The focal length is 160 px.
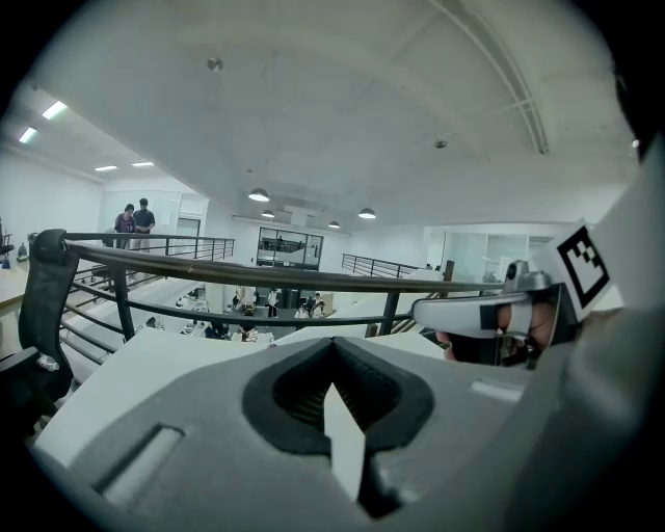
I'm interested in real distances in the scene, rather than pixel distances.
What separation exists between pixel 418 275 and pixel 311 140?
160.39 inches

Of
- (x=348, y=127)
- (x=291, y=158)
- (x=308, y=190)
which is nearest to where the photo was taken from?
(x=348, y=127)

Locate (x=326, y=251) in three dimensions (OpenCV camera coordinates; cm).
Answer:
(-33.6, -64.7, 816.5)

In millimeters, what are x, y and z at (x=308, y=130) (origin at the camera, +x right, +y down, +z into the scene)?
(-554, -2959, 2818)

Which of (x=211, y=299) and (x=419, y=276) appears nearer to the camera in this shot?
(x=419, y=276)

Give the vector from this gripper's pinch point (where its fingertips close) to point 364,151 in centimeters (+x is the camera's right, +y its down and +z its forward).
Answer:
(76.9, -289.9, 329.2)

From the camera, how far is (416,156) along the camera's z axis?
123.66 inches

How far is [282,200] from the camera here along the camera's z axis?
6811 millimetres

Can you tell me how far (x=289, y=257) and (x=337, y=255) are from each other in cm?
252.1

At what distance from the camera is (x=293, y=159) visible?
3.972 m

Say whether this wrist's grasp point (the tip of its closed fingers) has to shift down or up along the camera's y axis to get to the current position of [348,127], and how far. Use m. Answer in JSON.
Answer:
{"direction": "up", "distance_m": 2.930}

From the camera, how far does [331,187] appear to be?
223.31 inches

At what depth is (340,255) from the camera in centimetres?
826.4

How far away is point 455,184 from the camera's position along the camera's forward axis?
11.119 feet

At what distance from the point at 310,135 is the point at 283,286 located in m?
3.872

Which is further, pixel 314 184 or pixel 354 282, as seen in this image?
pixel 314 184

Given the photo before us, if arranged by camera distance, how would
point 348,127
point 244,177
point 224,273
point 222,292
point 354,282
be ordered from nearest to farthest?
point 224,273, point 354,282, point 348,127, point 244,177, point 222,292

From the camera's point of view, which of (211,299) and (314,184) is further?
(211,299)

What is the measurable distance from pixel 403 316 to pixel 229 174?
5.906m

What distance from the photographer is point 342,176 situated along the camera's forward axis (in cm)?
478.7

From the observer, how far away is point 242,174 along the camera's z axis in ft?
15.020

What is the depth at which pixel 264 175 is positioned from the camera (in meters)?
4.784

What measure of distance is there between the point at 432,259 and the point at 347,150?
15.314 feet

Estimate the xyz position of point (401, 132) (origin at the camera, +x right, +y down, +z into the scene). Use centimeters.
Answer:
(140.8, -272.1, 251.4)

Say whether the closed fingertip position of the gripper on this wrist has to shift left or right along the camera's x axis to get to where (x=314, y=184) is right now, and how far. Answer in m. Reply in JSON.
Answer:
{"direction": "left", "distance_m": 0.721}

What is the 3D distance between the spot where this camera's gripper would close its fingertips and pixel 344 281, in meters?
0.616

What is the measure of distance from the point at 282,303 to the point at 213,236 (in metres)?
4.980
